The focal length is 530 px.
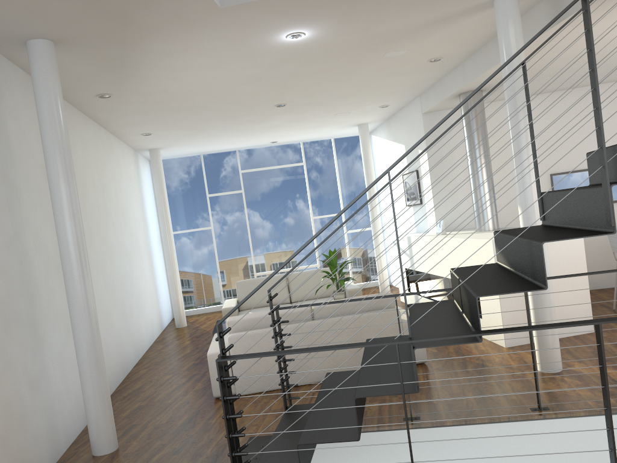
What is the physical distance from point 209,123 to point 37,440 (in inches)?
154

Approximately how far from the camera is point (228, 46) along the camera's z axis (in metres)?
3.54

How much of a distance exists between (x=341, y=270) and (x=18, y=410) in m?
3.21

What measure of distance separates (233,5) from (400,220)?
492 cm

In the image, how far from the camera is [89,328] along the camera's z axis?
122 inches

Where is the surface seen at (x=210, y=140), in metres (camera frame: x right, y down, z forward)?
(-1.28, -1.38, 7.00)

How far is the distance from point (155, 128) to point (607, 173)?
488cm

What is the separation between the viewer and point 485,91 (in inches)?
207

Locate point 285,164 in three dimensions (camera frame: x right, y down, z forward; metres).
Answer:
(-0.36, -1.26, 8.33)

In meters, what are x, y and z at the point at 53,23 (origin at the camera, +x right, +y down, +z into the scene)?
(-1.35, -1.17, 2.82)

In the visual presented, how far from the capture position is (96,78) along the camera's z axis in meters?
3.82

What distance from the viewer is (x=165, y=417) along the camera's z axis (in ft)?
11.9

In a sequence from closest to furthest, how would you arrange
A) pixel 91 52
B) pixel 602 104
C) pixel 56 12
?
pixel 56 12 → pixel 91 52 → pixel 602 104

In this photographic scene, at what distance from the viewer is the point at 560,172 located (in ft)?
19.2

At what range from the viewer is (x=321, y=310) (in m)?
3.96

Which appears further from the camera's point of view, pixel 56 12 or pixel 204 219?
pixel 204 219

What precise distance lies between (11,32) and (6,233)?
1075 mm

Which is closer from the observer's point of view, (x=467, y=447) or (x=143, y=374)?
(x=467, y=447)

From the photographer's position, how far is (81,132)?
4610 mm

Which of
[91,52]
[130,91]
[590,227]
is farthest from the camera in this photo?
[130,91]

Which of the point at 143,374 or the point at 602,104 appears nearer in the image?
the point at 143,374

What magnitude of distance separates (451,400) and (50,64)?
3.04 metres

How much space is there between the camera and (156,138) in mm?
6403
